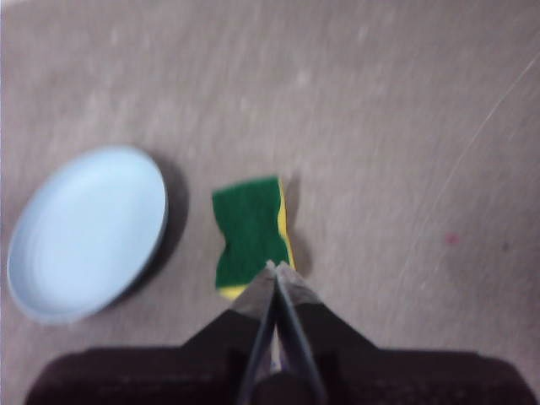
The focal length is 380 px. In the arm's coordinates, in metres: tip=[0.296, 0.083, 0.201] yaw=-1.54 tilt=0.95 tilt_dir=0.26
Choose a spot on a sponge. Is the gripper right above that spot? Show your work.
Sponge: pixel (250, 234)
Going straight down, the gripper lands at: (347, 359)
Gap right in the picture ≈ -0.070 m
Gap up in the picture ≈ 0.097 m
Picture right, in the arm's axes = (cos(yaw), sin(yaw)) = (cos(-1.54), sin(-1.54)) = (0.031, -1.000)
Picture up, in the arm's axes = (-sin(yaw), cos(yaw)) = (1.000, 0.031)
Move = gap right × picture right + gap up × picture up = -0.070 × (0.031, -1.000) + 0.097 × (1.000, 0.031) = (0.095, 0.073) m
Goal = tip + move = (0.296, 0.083) + (0.095, 0.073) = (0.391, 0.156) m
Length of the move = √(0.095² + 0.073²) = 0.120 m
Lined up (within 0.02 m)? 0.120 ≥ 0.02, so no
